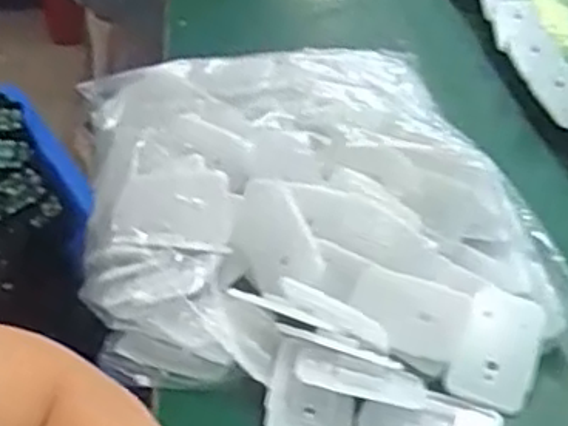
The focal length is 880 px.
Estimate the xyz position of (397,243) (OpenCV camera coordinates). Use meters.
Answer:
(0.067, 0.018, 0.517)

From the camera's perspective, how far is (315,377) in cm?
45.2

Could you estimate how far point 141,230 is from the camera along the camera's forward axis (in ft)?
1.707

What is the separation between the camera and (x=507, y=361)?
46.7cm

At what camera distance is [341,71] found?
632 millimetres

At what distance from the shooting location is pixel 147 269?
50.7 cm

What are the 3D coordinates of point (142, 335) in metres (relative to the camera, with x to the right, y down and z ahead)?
(-0.079, 0.069, 0.493)

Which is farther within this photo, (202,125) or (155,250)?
(202,125)

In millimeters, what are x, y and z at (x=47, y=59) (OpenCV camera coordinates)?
(-578, -374, 2179)

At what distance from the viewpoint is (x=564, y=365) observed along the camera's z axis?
475 millimetres

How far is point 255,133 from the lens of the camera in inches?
23.25

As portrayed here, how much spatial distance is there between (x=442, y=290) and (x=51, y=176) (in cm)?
48.5

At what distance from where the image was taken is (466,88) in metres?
0.763

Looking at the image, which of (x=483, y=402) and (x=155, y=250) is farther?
(x=155, y=250)

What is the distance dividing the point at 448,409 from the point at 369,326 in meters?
0.060

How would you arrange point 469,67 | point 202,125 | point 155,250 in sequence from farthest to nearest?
point 469,67 → point 202,125 → point 155,250

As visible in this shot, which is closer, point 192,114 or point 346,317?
point 346,317

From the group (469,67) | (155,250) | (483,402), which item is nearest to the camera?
(483,402)

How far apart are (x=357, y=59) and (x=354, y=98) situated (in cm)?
6.6

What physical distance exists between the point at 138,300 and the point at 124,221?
0.060 metres

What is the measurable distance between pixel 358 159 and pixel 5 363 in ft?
0.948

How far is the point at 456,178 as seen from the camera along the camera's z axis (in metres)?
0.537

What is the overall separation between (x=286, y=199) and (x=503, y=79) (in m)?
0.309
